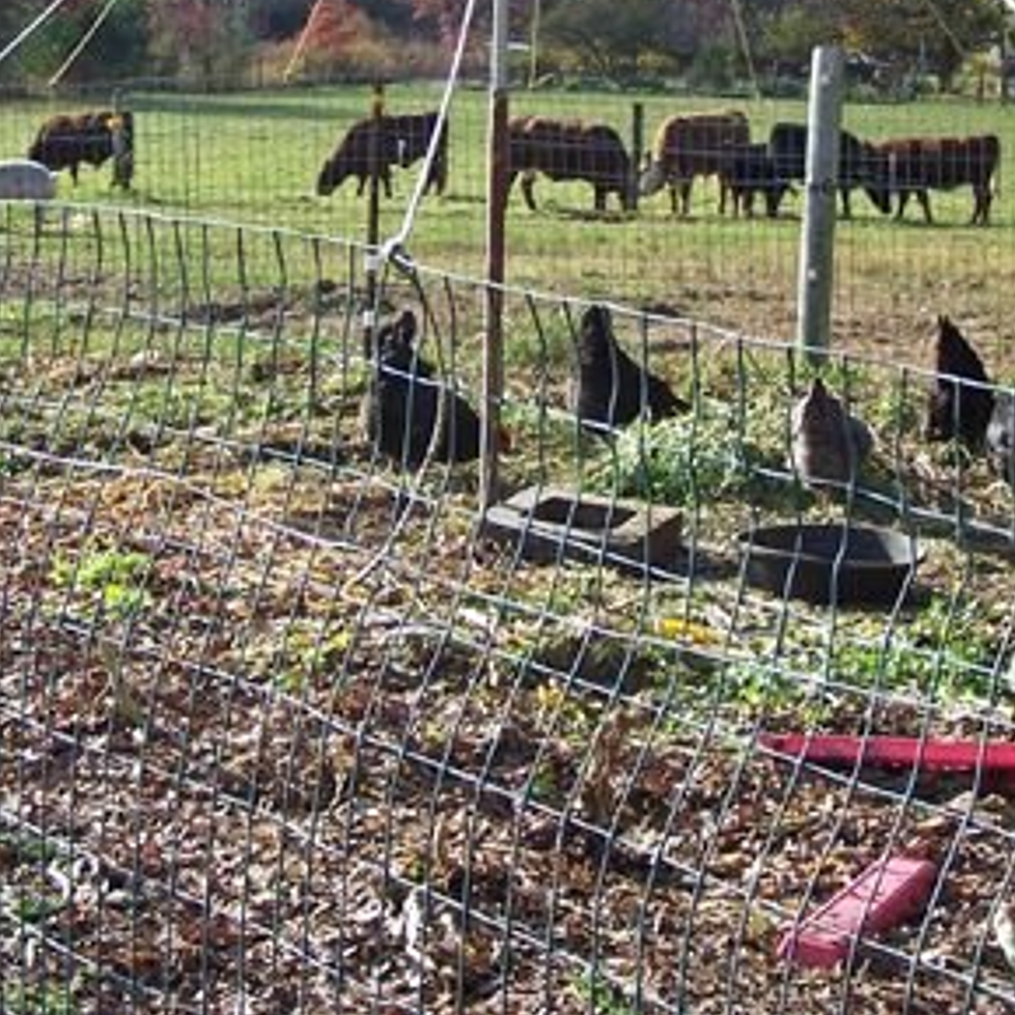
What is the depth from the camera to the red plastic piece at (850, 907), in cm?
340.8
